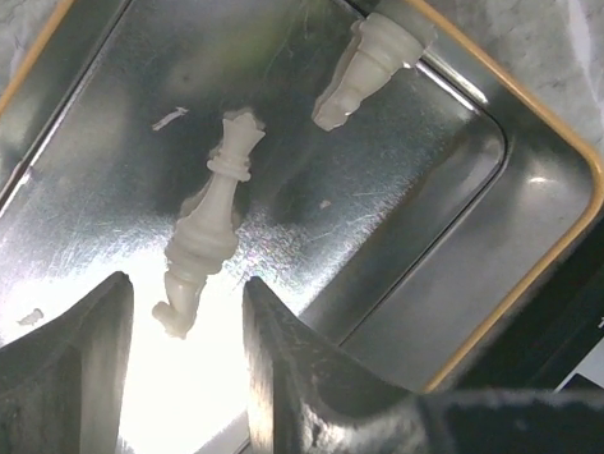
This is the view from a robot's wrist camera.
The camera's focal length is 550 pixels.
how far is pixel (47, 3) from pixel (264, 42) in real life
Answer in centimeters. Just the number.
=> 6.4
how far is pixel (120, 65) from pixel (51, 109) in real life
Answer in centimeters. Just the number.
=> 2.5
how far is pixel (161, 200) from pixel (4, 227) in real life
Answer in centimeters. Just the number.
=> 5.2
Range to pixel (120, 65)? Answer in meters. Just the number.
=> 0.152
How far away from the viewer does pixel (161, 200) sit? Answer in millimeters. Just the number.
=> 166
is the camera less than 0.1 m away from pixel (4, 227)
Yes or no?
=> no
